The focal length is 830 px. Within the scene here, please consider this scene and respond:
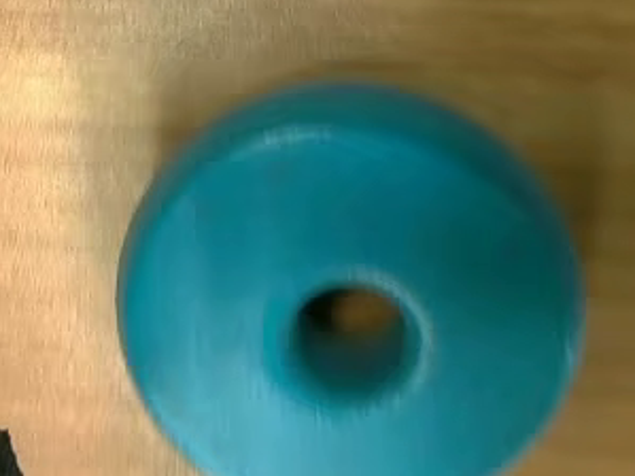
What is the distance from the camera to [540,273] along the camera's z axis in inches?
3.99

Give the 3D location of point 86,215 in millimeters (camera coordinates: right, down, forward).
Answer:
(-33, -3, 124)

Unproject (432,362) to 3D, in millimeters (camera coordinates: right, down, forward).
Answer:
(15, 16, 107)

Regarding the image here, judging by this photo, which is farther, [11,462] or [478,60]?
[478,60]

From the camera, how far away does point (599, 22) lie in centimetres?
10.7

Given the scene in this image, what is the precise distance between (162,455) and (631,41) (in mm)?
97

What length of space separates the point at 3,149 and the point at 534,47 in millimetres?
75

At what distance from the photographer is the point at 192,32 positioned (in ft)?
0.370

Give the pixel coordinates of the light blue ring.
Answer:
(349, 302)

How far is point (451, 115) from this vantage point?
0.347 ft

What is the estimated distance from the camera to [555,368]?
10.6cm

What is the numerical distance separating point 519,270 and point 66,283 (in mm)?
68

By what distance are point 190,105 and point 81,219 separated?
24 mm

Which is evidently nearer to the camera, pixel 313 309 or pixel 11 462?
pixel 11 462

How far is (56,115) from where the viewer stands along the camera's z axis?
11.9cm

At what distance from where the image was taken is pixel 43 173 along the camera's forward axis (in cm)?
12.2

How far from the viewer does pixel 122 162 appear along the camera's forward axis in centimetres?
12.1
